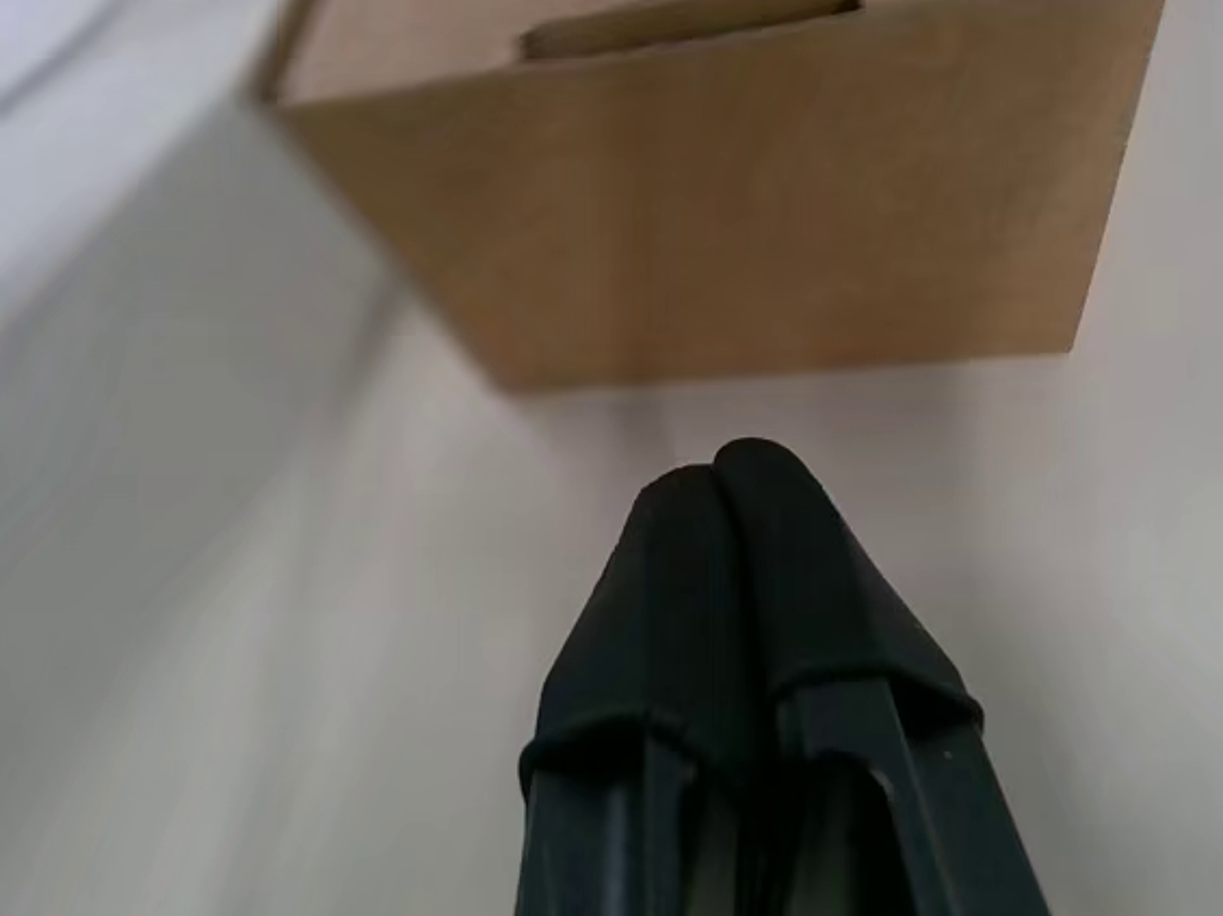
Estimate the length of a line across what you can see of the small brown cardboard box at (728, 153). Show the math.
Physical size: about 8.9 cm
Opposite edges: (308, 153), (1122, 153)
Size in pixels = 1122 - 308 = 814 px
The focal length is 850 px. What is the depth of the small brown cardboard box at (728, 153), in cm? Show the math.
Depth = focal length * physical size / size in pixels = 850 * 8.9 / 814 = 9.3 cm
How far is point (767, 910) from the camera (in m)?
0.06
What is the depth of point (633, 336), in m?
0.12
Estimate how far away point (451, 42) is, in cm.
9.0
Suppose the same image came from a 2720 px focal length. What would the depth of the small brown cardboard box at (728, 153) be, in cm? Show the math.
Depth = focal length * physical size / size in pixels = 2720 * 8.9 / 814 = 29.7 cm
